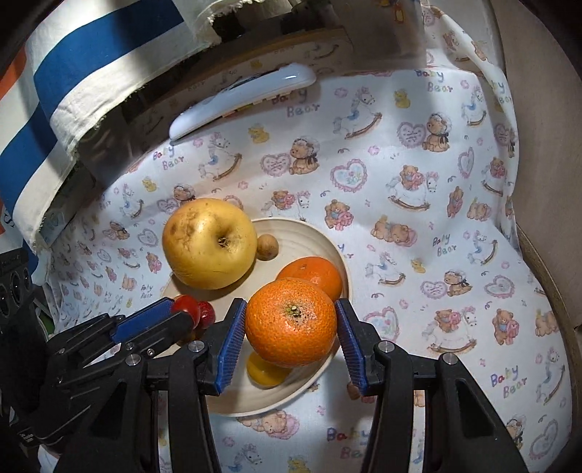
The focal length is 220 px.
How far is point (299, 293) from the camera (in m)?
0.108
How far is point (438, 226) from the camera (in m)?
0.186
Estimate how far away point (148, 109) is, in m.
0.245
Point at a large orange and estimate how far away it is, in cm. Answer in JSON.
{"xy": [291, 322], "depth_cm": 9.8}
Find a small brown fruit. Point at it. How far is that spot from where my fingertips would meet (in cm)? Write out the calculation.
Where the fingertips would meet: pixel (292, 307), depth ≈ 12.9 cm
Small brown fruit: pixel (267, 247), depth ≈ 21.7 cm
Ahead = object depth - fingertip depth = 21.7 - 12.9 = 8.8 cm
Right of the fingertips ≈ -2.4 cm
Down from the fingertips ≈ -3.4 cm
Distance = sqrt(ahead^2 + right^2 + down^2) = sqrt(8.8^2 + (-2.4)^2 + (-3.4)^2) = 9.7 cm
